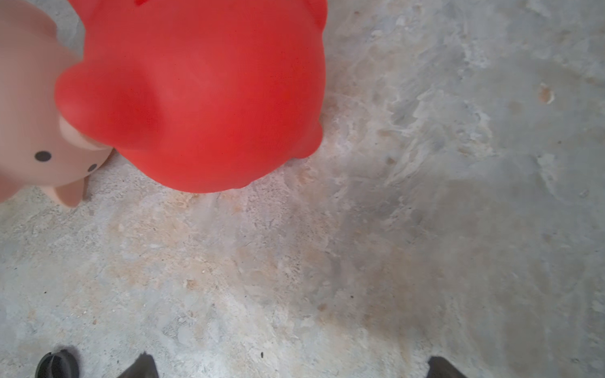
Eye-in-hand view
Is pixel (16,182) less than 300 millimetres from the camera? yes
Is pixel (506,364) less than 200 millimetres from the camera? yes
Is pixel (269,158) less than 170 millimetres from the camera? yes
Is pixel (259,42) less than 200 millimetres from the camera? yes
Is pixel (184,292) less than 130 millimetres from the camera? no
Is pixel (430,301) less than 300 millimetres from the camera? yes
